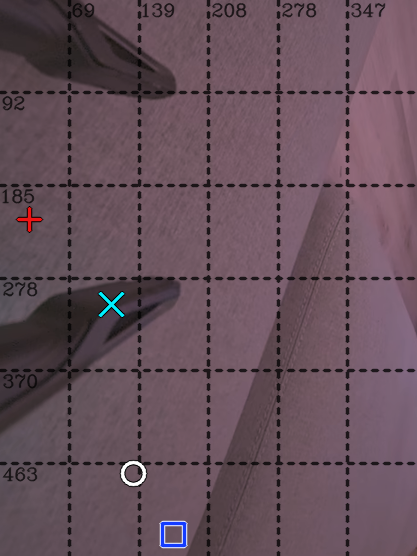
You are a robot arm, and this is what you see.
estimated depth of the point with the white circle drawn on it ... 18 cm
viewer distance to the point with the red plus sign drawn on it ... 11 cm
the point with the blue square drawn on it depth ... 23 cm
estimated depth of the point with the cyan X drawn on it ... 9 cm
